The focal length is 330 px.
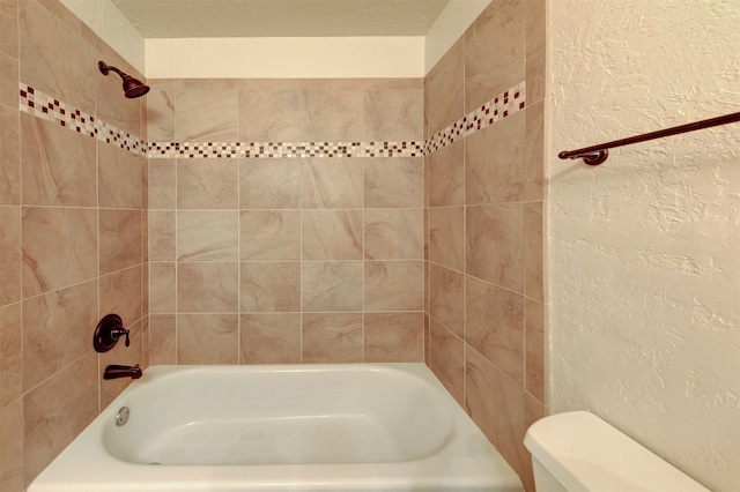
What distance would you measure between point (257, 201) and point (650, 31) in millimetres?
1548

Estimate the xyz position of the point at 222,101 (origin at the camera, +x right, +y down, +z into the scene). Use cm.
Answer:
(-74, -73, 167)

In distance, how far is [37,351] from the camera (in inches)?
39.0

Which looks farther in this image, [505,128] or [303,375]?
[303,375]

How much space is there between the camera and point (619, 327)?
2.21 ft

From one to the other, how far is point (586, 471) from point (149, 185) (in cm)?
196

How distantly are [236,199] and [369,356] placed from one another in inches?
42.0

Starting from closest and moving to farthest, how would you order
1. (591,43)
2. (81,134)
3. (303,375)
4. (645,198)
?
(645,198)
(591,43)
(81,134)
(303,375)

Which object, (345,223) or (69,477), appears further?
(345,223)

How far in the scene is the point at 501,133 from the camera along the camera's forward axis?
1.06 metres

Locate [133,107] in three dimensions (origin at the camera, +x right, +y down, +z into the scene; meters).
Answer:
(-1.09, -0.64, 1.53)

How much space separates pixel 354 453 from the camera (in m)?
1.47

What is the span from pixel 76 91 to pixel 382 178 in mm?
1242

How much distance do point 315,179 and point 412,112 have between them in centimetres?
61

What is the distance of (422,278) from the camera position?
1.76 meters

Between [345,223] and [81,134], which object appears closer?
[81,134]

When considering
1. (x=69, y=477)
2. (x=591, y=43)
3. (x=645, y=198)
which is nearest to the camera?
(x=645, y=198)

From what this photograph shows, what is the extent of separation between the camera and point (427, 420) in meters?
1.42

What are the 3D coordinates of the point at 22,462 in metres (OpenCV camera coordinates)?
(-0.96, 0.60, 0.92)

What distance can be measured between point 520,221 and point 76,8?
1703mm

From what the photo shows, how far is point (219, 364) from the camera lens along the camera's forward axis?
1709 millimetres

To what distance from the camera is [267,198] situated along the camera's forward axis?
5.57 ft

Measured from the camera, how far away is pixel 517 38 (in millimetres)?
963
